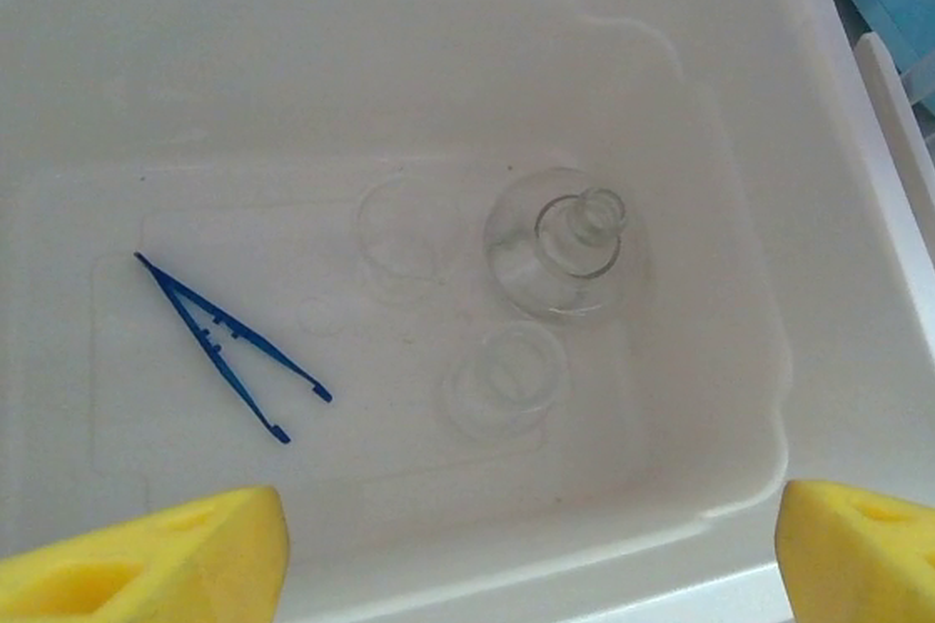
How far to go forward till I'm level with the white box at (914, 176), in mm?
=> 139 millimetres
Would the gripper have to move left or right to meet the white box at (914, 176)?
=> right
